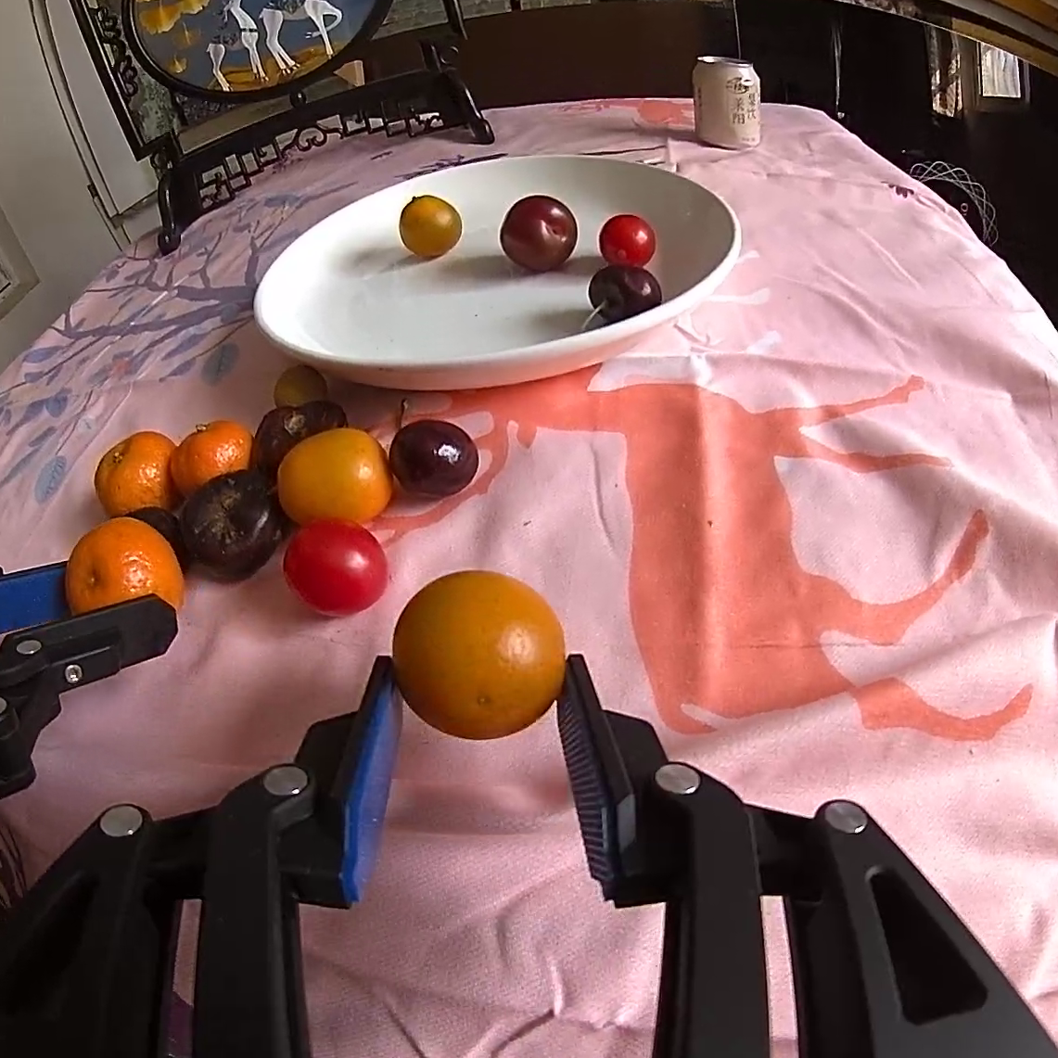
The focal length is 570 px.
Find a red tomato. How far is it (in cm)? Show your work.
Position in the image: (334, 561)
Edges: (283, 567), (388, 567)
Size in pixels = 388 - 283 = 105 px
Actual size ≈ 3.2 cm
Distance from the camera = focal length * actual size / size in pixels = 570 * 3.2 / 105 = 17.4 cm
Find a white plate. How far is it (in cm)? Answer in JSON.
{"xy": [376, 314], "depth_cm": 28.0}
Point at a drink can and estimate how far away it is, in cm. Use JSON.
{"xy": [725, 88], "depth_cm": 36.0}
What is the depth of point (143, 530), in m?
0.157
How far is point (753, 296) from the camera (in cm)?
24.1
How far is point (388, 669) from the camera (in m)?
0.114
